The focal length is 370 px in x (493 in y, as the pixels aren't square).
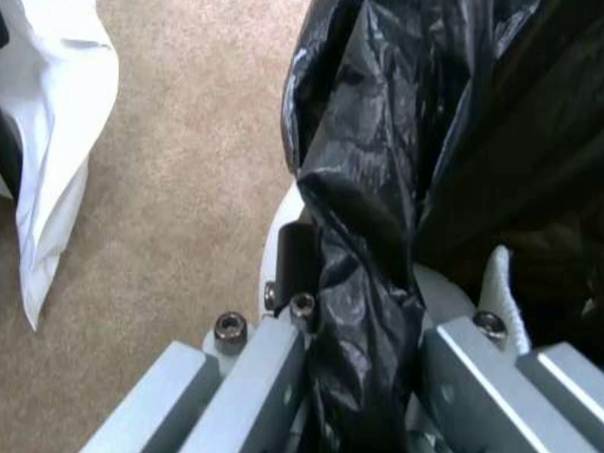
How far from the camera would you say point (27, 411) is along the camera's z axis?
358mm

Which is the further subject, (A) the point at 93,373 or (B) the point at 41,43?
(A) the point at 93,373

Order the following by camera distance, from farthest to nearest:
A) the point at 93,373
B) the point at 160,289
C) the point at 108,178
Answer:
the point at 108,178, the point at 160,289, the point at 93,373

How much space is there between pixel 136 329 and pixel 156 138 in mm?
221

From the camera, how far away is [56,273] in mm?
422

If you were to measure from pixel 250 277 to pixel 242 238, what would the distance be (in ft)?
0.144

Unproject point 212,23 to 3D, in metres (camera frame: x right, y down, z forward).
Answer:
(-0.164, -0.280, 0.677)

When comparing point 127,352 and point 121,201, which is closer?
point 127,352

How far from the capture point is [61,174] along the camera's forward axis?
0.361m

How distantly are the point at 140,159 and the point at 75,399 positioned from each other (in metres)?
0.246

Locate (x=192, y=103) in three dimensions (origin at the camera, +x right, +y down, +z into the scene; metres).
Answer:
(-0.170, -0.144, 0.576)

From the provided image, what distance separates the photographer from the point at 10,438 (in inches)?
13.62

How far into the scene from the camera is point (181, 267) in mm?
450

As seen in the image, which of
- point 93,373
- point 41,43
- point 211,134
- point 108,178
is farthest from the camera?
point 211,134

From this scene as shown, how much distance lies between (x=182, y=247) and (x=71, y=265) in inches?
4.91

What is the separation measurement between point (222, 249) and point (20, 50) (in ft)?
0.829

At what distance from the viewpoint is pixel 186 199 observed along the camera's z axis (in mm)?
494

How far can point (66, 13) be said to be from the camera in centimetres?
31.7

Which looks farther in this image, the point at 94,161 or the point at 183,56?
the point at 183,56

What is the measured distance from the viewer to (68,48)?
13.37 inches

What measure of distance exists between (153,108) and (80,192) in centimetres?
16.4

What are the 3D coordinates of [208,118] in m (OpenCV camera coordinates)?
(-0.143, -0.123, 0.566)

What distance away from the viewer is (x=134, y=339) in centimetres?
40.4
